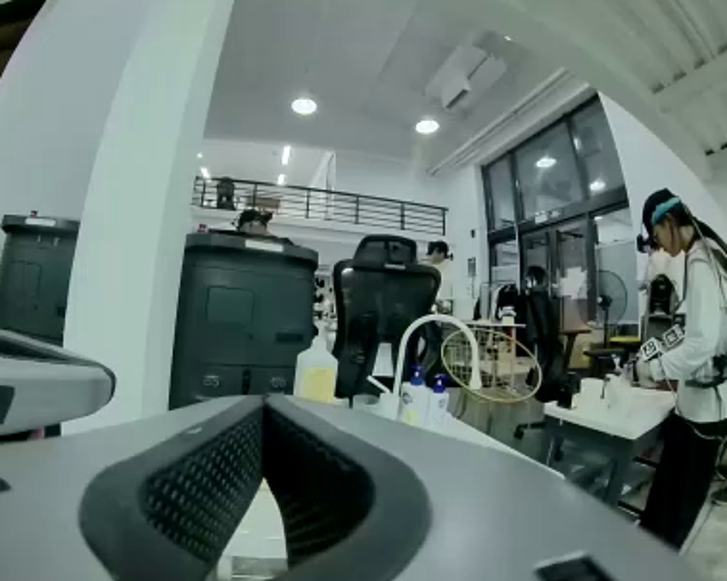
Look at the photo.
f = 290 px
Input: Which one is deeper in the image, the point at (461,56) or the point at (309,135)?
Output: The point at (309,135)
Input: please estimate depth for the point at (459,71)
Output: Roughly 4.41 meters
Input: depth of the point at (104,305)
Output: Roughly 0.47 meters
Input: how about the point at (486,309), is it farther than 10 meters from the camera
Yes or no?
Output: No
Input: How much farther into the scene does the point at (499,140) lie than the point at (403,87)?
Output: Roughly 0.81 meters
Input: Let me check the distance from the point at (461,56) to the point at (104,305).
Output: Roughly 5.77 meters
